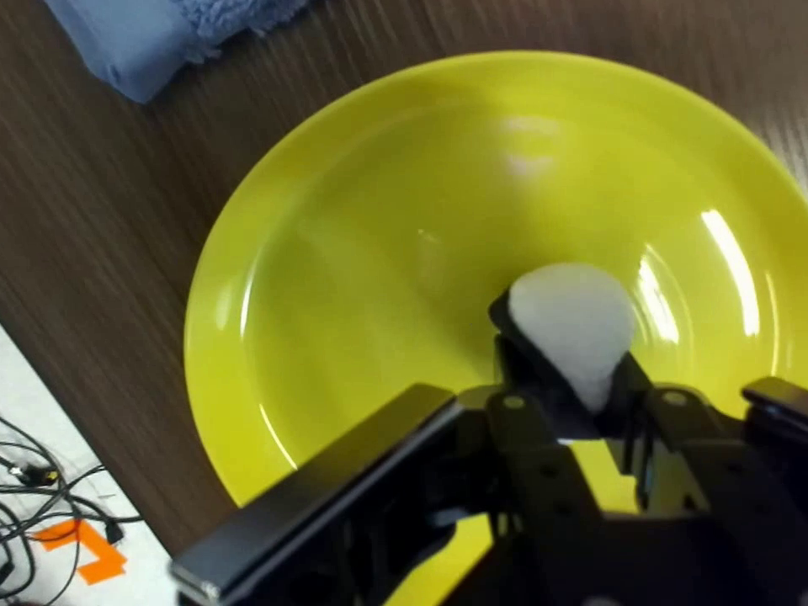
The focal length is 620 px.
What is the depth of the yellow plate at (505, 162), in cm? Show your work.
Physical size ≈ 16.9 cm
Edges: (188, 308), (805, 200)
Size in pixels = √((805 − 188)² + (308 − 200)²) = 626 px
Depth = focal length × physical size ÷ size in pixels = 620 × 16.9 ÷ 626 = 16.7 cm
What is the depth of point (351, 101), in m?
0.15
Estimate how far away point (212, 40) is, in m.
0.16
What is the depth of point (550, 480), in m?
0.10
